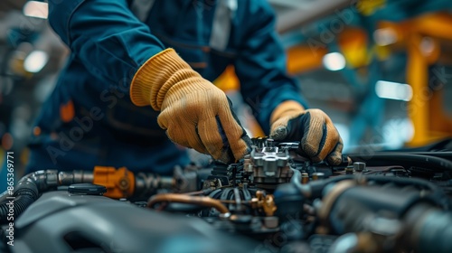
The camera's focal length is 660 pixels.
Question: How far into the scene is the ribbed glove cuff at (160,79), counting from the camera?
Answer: Close to 38.0 in.

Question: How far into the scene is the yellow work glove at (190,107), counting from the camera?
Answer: Close to 36.7 in.

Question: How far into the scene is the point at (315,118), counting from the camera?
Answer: Close to 40.2 in.

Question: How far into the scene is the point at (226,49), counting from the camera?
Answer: Close to 53.4 in.

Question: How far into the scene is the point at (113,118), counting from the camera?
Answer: Close to 50.3 in.

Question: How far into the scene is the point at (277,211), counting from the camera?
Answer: Close to 29.8 in.

